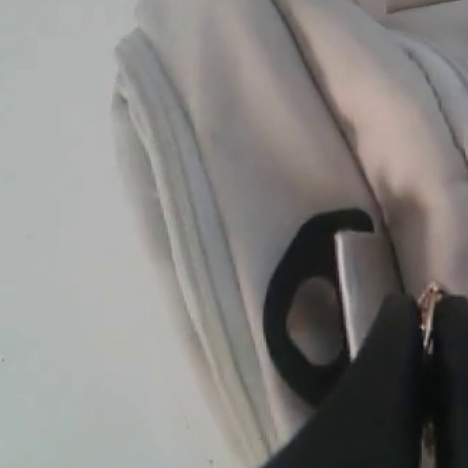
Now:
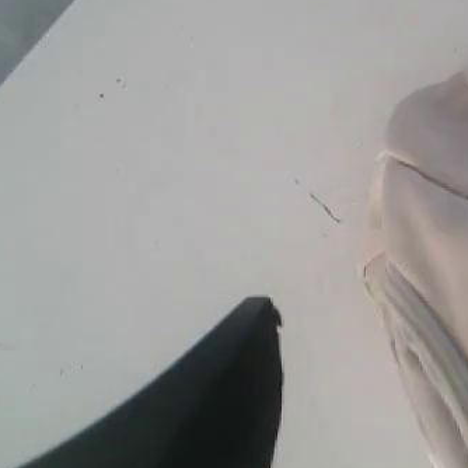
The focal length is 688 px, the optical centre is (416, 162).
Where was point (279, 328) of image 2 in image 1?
on the gripper
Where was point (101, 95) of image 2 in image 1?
out of view
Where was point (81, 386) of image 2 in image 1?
out of view
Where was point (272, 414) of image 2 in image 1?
on the gripper
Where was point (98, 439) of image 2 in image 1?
on the gripper
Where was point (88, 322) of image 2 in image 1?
out of view
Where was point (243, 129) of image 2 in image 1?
out of view
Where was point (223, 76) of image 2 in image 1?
out of view
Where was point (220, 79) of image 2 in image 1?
out of view
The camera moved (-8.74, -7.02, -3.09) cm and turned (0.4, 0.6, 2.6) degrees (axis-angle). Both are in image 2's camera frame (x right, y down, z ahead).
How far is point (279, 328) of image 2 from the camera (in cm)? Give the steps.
Same point in image 1: it moves with the camera, so can't triangulate
Depth by eye ≈ 10.1 cm
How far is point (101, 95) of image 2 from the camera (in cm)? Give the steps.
Same point in image 1: out of view, so can't triangulate
Depth by eye ≈ 49.5 cm
